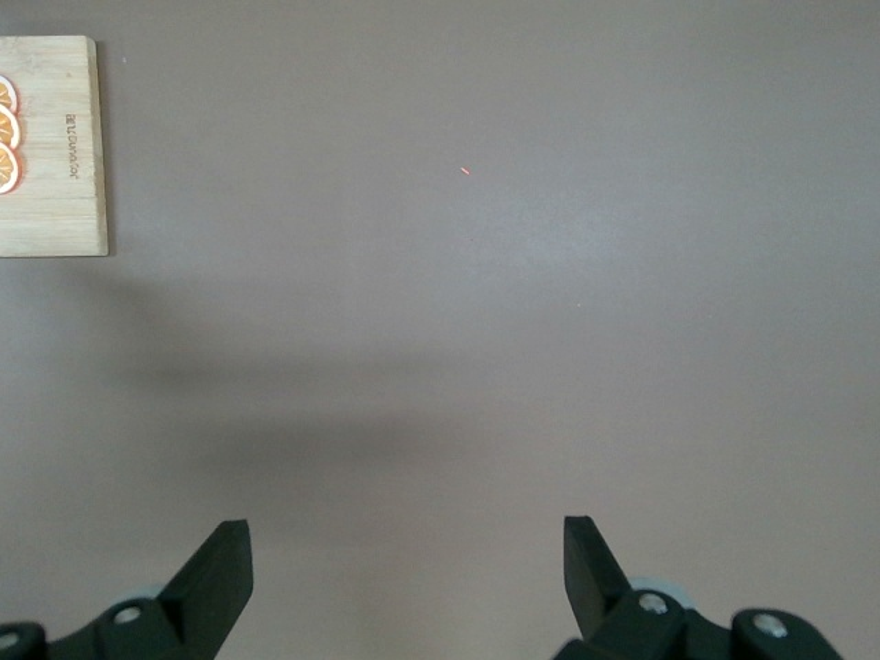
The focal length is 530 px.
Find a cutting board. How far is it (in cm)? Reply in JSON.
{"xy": [52, 206], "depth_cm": 58.9}
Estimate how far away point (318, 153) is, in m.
0.589
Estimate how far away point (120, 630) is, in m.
0.099
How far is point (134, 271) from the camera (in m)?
0.610
